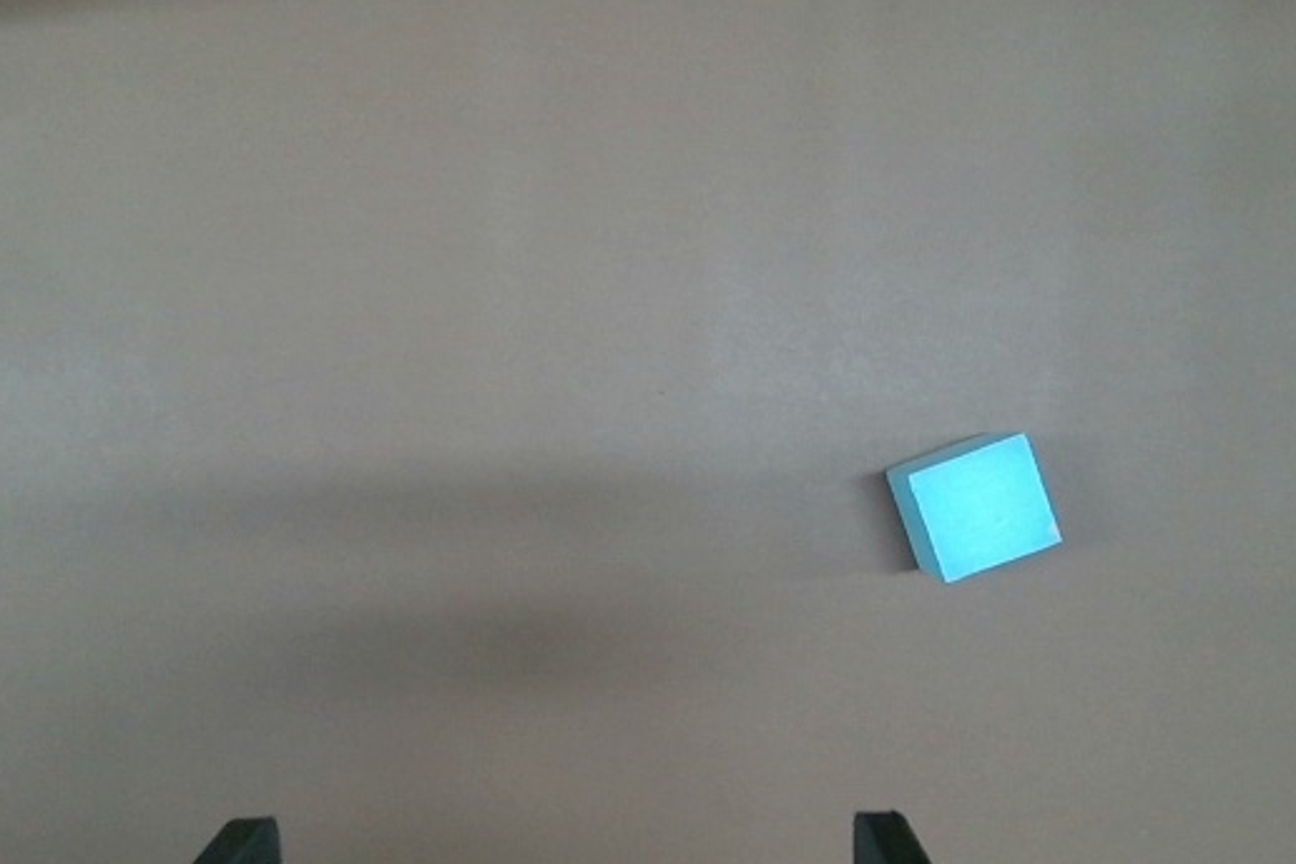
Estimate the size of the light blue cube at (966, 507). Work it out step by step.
Real span ≈ 7.0 cm
Endpoints: (905, 529), (1040, 482)
Apparent span = √((1040 − 905)² + (529 − 482)²) = 143 px
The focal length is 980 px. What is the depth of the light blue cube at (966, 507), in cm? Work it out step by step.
Distance = focal length × real span ÷ apparent span = 980 × 7.0 ÷ 143 = 48.0 cm
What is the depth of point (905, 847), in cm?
13.3
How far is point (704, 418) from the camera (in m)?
0.544
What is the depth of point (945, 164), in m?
0.530
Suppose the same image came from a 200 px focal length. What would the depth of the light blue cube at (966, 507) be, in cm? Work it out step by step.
Distance = focal length × real span ÷ apparent span = 200 × 7.0 ÷ 143 = 9.8 cm
